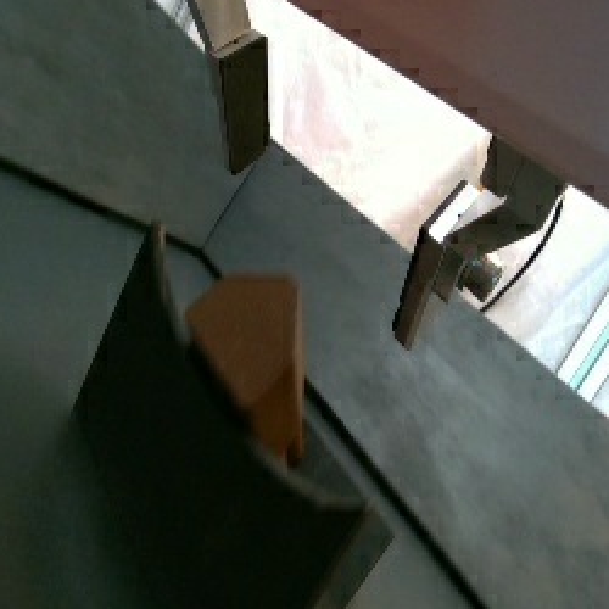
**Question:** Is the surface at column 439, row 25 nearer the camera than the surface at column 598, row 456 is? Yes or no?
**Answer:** yes

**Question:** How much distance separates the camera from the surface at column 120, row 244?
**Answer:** roughly 0.336 m

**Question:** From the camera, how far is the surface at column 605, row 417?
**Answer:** roughly 0.361 m

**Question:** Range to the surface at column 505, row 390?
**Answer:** roughly 0.370 m

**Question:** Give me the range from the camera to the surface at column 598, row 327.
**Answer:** roughly 0.432 m

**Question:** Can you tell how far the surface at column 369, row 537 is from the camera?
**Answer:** roughly 0.190 m

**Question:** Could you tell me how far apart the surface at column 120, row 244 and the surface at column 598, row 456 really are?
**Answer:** roughly 0.445 m

